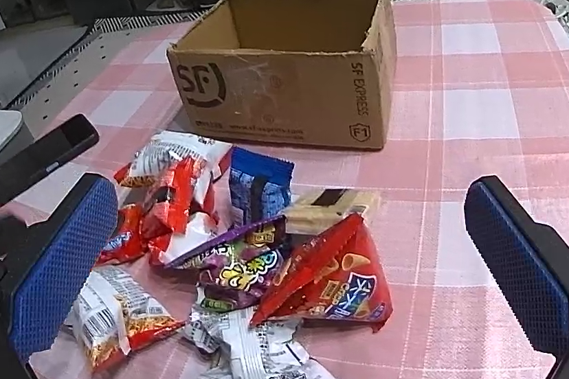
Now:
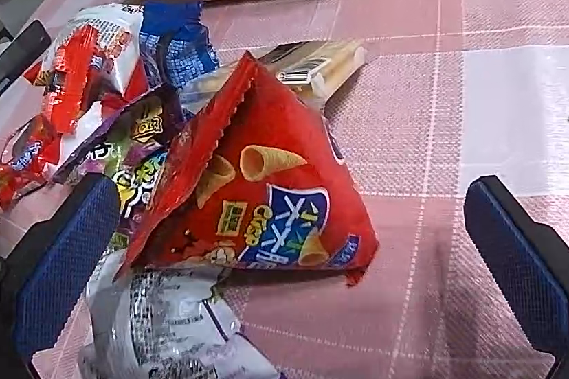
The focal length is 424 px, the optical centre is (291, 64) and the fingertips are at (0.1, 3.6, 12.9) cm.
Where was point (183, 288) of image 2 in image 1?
[275, 333]
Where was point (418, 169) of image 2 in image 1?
[412, 271]
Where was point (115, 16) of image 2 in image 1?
[193, 145]
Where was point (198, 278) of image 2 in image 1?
[286, 327]
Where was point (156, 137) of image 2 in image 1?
[268, 244]
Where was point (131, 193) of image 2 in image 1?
[249, 277]
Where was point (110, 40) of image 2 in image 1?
[196, 166]
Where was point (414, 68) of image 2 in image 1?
[410, 210]
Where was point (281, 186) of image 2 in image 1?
[357, 273]
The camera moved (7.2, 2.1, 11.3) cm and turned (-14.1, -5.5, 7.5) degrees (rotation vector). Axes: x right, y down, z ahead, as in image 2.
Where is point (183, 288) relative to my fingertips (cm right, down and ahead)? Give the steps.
Match in image 1: (275, 333)
Lens distortion: too large to triangulate
Depth: about 13.9 cm
Right of the camera: about -4.1 cm
Down from the camera: about 8.4 cm
From the fingertips = (right, down, depth) - fingertips = (-4.1, 8.4, 13.9) - (0.1, 3.6, 12.9) = (-4.2, 4.8, 1.0) cm
Would the fingertips close on that exact spot? no
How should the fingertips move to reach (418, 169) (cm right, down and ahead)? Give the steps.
Match in image 1: (412, 271)
Lens distortion: too large to triangulate
Depth: about 16.2 cm
Right of the camera: about 5.1 cm
Down from the camera: about 4.2 cm
From the fingertips = (right, down, depth) - fingertips = (5.1, 4.2, 16.2) - (0.1, 3.6, 12.9) = (5.0, 0.6, 3.3) cm
Would the fingertips close on that exact spot? no
